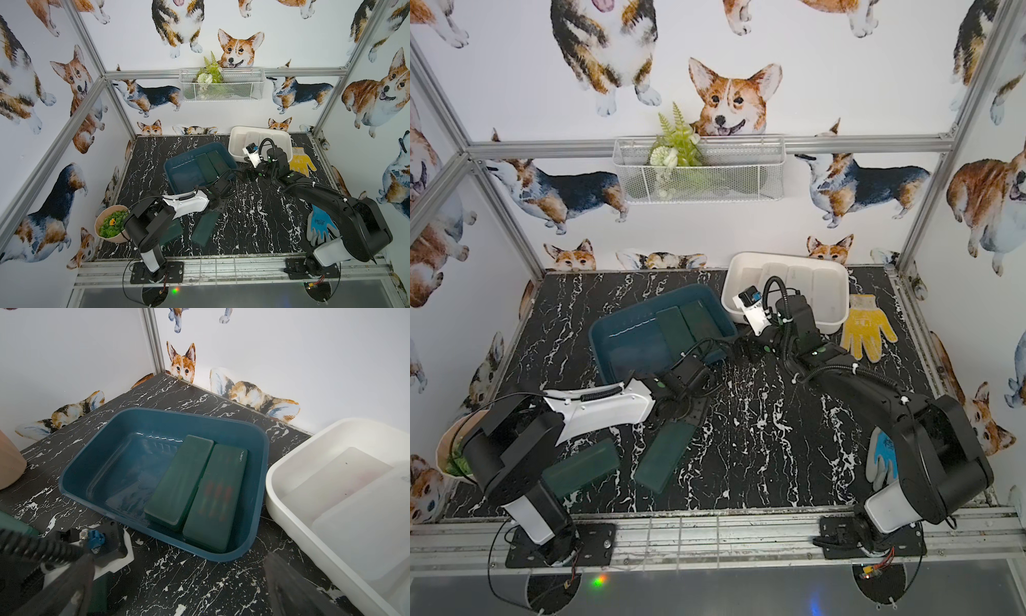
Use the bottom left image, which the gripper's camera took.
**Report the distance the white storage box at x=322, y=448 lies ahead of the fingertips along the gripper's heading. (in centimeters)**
I'd say 21.7 centimetres.

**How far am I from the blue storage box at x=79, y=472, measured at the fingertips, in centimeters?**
The blue storage box at x=79, y=472 is 33.8 centimetres away.

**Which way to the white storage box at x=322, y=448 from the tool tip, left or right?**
Right, I think.

